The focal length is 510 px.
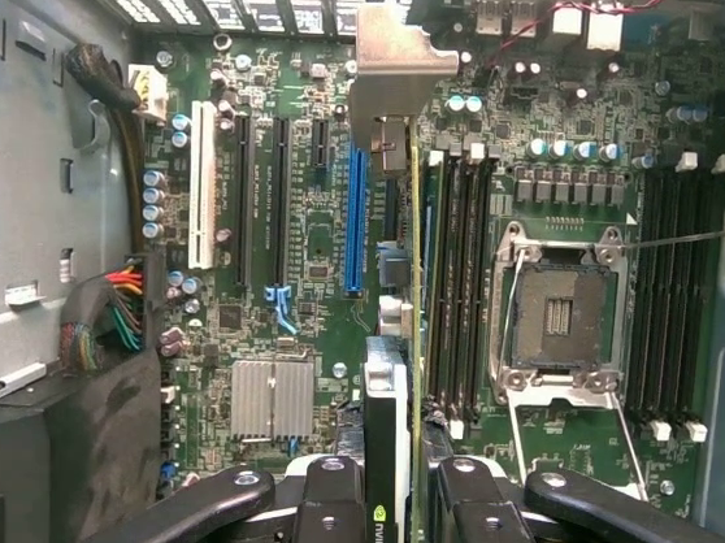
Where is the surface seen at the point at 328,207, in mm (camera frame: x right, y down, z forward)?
(-19, -35, 278)

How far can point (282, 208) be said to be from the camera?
27.6 cm

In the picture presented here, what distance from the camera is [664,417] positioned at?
283 millimetres

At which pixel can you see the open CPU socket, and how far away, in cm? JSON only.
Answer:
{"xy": [561, 303], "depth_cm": 28.5}

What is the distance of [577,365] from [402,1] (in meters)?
0.210

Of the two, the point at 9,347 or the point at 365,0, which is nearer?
the point at 9,347

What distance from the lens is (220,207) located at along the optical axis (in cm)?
27.6

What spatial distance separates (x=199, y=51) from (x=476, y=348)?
0.720 feet

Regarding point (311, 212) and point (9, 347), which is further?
point (311, 212)

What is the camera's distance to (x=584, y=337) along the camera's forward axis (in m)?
0.287

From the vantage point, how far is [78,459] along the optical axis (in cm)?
18.5

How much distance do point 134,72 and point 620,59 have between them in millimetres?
253

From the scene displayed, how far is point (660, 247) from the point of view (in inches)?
11.09

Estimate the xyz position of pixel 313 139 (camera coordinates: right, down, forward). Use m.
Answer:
(-0.026, -0.069, 0.269)

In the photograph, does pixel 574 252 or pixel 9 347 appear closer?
pixel 9 347

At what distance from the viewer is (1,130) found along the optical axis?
17.5 cm

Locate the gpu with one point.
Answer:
(389, 431)

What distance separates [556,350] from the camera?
0.939 ft

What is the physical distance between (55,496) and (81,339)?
0.062m
